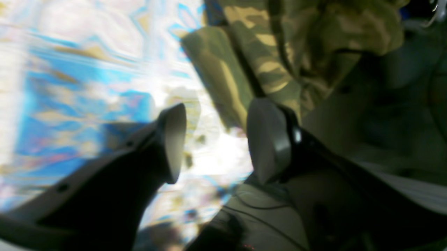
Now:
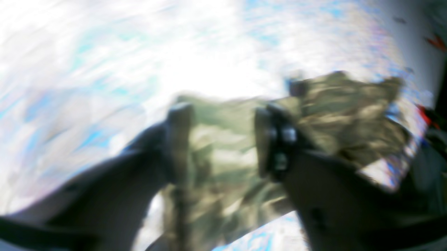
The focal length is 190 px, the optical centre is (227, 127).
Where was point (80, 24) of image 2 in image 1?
out of view
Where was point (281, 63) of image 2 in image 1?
out of view
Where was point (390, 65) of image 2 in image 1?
out of view
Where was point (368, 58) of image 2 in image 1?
out of view
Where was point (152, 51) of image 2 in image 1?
out of view
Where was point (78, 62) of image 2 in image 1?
out of view
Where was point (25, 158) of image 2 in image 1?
out of view
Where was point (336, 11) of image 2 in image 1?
out of view
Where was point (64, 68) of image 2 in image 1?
out of view
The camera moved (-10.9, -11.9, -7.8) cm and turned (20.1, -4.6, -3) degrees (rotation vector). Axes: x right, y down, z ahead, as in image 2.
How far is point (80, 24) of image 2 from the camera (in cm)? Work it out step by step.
Same point in image 1: out of view, so can't triangulate
Estimated depth ≈ 20.0 cm
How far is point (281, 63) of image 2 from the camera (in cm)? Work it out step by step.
Same point in image 1: out of view, so can't triangulate
Estimated depth ≈ 31.4 cm
